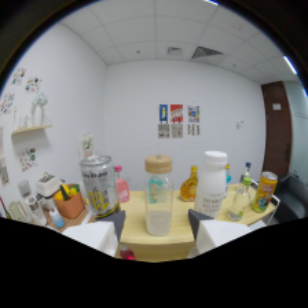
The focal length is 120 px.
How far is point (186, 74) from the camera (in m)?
1.726
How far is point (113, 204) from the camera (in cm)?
17.6
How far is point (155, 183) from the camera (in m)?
0.161
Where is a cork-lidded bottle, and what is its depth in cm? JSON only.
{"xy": [158, 194], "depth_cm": 16.3}
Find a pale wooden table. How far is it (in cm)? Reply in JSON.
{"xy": [138, 206], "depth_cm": 27.8}
